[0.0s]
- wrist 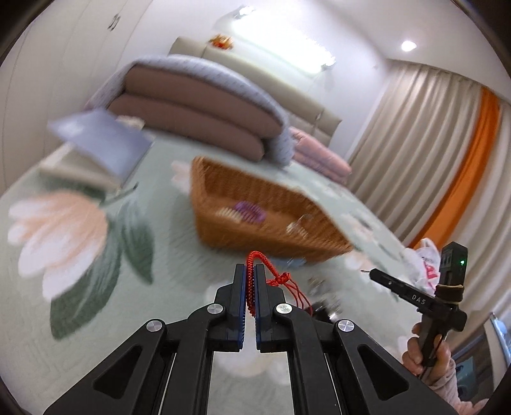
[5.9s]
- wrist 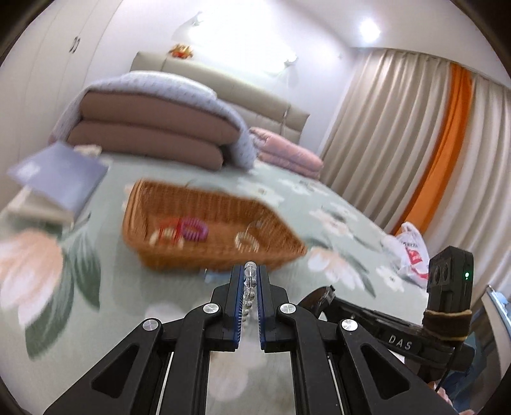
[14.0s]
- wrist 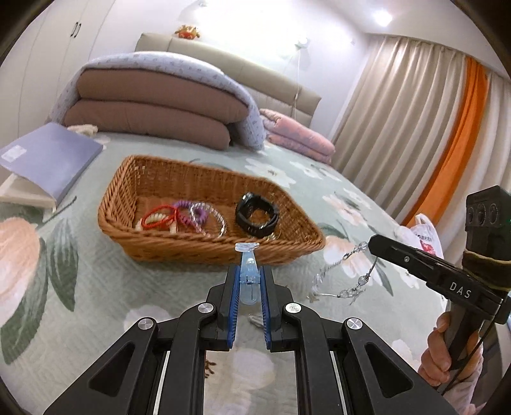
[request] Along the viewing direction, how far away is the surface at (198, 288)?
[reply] ~205 millimetres.
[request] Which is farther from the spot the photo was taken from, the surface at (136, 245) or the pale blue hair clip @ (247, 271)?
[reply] The surface at (136, 245).
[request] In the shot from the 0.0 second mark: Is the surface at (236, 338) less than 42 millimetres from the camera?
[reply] No.
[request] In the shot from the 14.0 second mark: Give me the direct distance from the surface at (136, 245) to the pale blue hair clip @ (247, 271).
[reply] ~100 millimetres.
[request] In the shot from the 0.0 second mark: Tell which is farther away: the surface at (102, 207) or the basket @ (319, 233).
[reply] The basket @ (319, 233).
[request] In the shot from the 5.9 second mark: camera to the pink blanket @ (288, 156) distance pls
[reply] ~1466 millimetres.
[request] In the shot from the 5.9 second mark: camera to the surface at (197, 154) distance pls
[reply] ~685 millimetres.
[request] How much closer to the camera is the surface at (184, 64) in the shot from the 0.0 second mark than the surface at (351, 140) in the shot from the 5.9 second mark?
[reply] 1472 millimetres.
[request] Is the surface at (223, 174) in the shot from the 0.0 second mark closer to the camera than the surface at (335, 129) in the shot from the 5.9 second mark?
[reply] Yes.
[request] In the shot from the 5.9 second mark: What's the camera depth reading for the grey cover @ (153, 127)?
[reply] ~576 millimetres.
